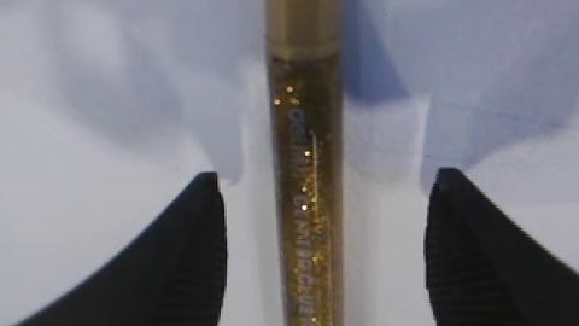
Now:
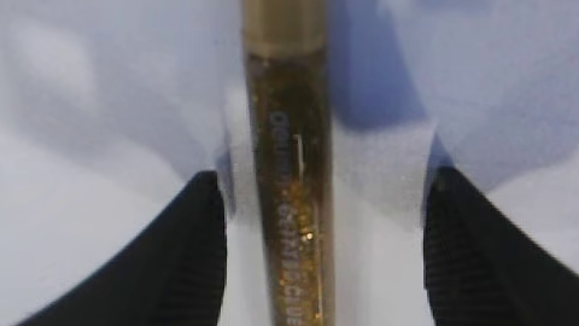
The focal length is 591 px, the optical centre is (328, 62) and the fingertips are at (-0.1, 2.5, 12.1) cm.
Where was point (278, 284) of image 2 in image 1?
[291, 272]
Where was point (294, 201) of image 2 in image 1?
[308, 192]
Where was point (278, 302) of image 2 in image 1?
[290, 290]
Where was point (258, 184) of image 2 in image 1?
[276, 175]
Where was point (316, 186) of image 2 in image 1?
[328, 180]
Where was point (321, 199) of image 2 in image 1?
[332, 192]
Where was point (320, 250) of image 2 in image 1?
[330, 241]
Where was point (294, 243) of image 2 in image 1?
[308, 232]
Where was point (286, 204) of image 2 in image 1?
[301, 195]
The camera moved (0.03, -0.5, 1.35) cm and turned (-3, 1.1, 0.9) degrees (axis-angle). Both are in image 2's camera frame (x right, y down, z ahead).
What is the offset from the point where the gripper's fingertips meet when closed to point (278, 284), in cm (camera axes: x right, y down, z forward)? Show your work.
Same point in image 1: (291, 272)
Lens distortion: small
Corrected for the turn = (291, 272) rotated by (3, -1.1, -0.9) degrees = (283, 239)
Shift in y = 239 - 284 = -45 px
Pixels from centre = 239 - 62 = 177 px
Depth = (focal length × move down - pixels from centre × move ahead) / shift = (591 × (-0.5) - 177 × 1.35) / (-45) = (-295.5 - 238.95) / (-45) = -534.45 / (-45) = 11.9 cm
Right of the camera = (x - centre x) × depth / focal length = (278 - 328) × 11.9 / 591 = -1.0 cm
Down from the camera = (y - centre y) × depth / focal length = (284 - 62) × 11.9 / 591 = 4.5 cm
Offset = (right, down, depth) - fingertips = (-1.0, 4.5, 11.9) - (-0.1, 2.5, 12.1) = (-0.9, 2.0, -0.2) cm
Would closing now pinch that exact spot? maybe
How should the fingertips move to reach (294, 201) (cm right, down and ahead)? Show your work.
Same point in image 1: (308, 192)
Lens distortion: small
Corrected for the turn = (308, 192) rotated by (3, -1.1, -0.9) degrees = (299, 160)
Shift in y = 160 - 201 = -41 px
Pixels from centre = 160 - 62 = 98 px
Depth = (focal length × move down - pixels from centre × move ahead) / shift = (591 × (-0.5) - 98 × 1.35) / (-41) = (-295.5 - 132.3) / (-41) = -427.8 / (-41) = 10.4 cm
Right of the camera = (x - centre x) × depth / focal length = (294 - 328) × 10.4 / 591 = -0.6 cm
Down from the camera = (y - centre y) × depth / focal length = (201 - 62) × 10.4 / 591 = 2.4 cm
Offset = (right, down, depth) - fingertips = (-0.6, 2.4, 10.4) - (-0.1, 2.5, 12.1) = (-0.5, -0.1, -1.7) cm
Would closing now pinch that exact spot? yes
